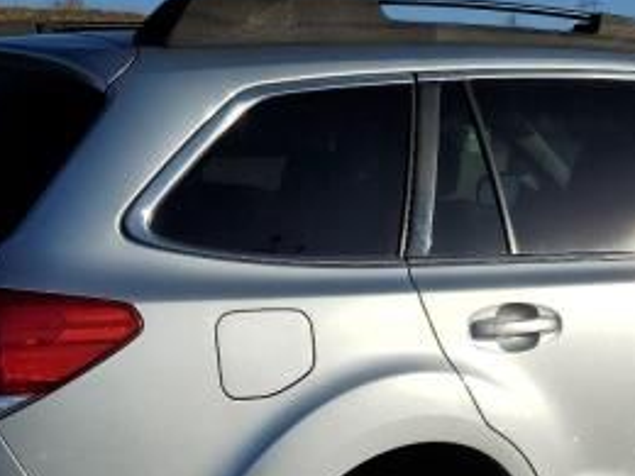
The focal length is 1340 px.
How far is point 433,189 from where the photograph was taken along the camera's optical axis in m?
3.13

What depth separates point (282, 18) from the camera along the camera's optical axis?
3.16m

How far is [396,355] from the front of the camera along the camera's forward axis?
2836mm

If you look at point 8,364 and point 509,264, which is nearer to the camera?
point 8,364

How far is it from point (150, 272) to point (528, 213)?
109 cm

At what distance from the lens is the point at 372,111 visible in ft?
10.2

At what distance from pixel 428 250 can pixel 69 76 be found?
0.87 metres

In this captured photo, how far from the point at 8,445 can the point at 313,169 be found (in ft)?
3.08

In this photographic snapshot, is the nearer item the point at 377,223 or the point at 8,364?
the point at 8,364

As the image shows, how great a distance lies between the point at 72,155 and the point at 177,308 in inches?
14.9

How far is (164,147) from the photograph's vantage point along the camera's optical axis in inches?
107

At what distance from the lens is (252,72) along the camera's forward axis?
2925 mm

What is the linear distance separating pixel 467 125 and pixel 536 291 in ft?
1.45

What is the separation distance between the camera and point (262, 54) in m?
3.00

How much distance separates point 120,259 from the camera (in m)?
2.60

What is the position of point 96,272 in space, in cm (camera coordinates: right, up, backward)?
(-41, -7, -255)

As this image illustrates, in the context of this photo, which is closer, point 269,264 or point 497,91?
point 269,264

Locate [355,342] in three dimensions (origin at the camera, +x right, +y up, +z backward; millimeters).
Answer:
(79, -217, -2778)

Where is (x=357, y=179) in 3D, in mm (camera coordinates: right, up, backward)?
(91, 130, -3029)

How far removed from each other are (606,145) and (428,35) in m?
0.58

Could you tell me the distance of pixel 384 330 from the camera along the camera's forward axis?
112 inches
